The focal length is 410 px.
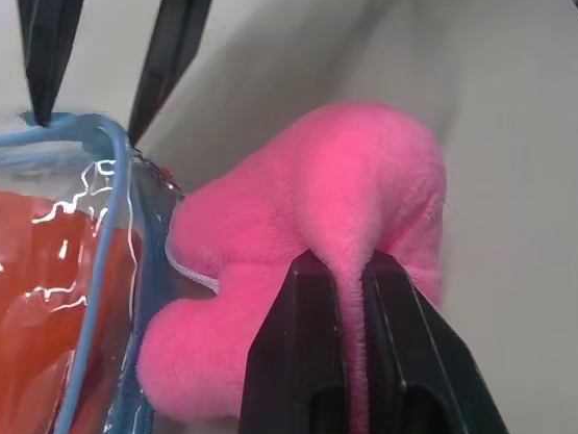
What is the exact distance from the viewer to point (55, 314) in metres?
0.128

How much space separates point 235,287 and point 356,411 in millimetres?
45

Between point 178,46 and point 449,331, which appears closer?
point 449,331

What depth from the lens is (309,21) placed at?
0.763 ft

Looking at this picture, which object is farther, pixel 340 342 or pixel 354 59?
pixel 354 59

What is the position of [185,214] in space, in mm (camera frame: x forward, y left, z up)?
(134, 33, 1)

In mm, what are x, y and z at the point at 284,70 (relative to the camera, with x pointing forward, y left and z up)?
(216, 2, 76)

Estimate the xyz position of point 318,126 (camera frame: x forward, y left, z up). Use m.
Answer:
(0.103, -0.007, 0.023)

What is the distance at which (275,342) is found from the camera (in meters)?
0.063

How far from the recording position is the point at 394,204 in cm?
9.1

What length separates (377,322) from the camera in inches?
2.62

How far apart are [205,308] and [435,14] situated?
20.3cm

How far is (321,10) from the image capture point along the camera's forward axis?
0.236 m

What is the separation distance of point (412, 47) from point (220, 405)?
0.633 ft

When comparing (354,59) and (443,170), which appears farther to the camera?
(354,59)

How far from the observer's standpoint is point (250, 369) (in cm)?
6.1

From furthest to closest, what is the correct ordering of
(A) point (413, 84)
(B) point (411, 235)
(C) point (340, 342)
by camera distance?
(A) point (413, 84) > (B) point (411, 235) > (C) point (340, 342)

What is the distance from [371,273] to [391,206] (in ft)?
0.069

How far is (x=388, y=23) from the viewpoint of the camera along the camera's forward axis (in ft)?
0.728

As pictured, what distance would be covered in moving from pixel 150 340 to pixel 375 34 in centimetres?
19.0

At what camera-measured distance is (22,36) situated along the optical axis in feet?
0.421

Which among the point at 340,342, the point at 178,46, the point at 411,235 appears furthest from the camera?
the point at 178,46

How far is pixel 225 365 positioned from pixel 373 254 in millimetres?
40
